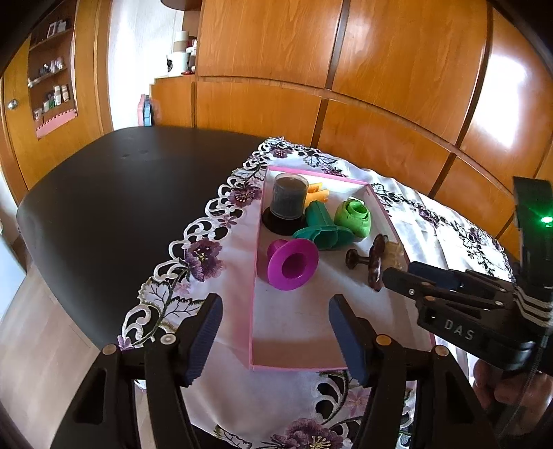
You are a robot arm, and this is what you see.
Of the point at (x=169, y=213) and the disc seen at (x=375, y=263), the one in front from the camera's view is the disc seen at (x=375, y=263).
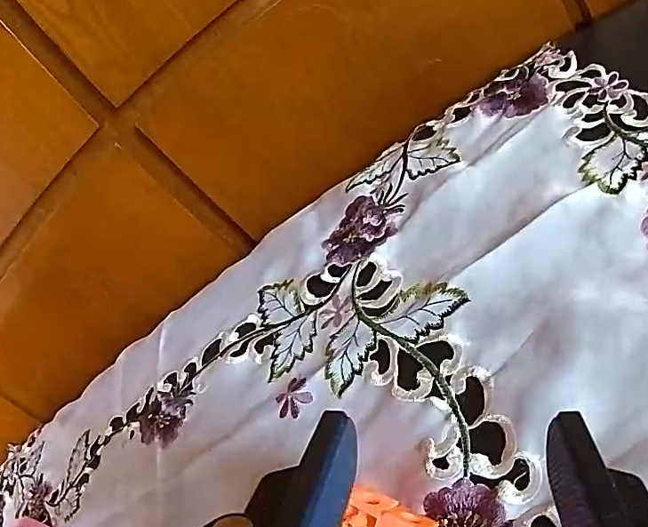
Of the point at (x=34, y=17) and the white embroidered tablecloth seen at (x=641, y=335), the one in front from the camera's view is the white embroidered tablecloth seen at (x=641, y=335).
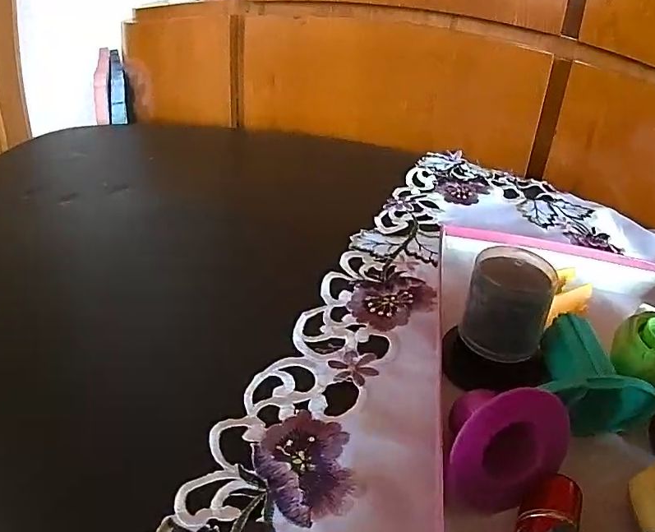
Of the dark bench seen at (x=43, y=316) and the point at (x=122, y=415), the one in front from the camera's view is the point at (x=122, y=415).
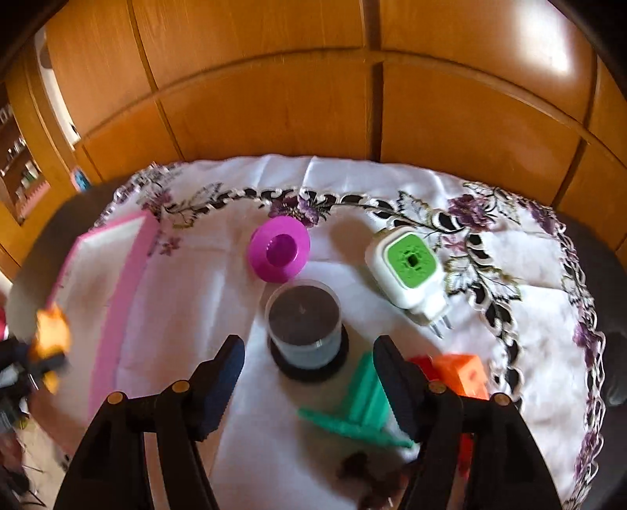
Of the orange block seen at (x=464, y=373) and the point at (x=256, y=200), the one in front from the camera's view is the orange block seen at (x=464, y=373).
